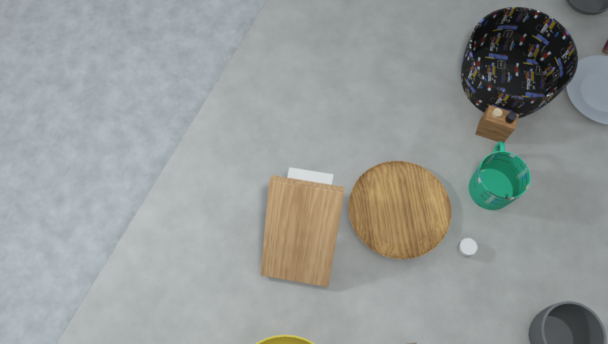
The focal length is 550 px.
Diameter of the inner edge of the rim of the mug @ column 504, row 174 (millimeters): 93
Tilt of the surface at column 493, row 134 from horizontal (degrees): 90
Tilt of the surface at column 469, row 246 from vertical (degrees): 90
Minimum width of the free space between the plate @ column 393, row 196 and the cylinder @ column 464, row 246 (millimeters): 30
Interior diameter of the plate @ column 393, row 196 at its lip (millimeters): 200
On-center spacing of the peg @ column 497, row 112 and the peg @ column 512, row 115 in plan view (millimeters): 27
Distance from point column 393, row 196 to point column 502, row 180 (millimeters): 224
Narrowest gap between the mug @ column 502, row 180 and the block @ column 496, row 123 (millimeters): 27
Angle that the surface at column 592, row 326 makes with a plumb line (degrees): 2
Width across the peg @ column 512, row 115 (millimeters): 18
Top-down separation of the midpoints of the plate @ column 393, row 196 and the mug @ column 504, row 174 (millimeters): 194
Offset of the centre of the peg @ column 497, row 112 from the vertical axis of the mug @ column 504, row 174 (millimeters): 134
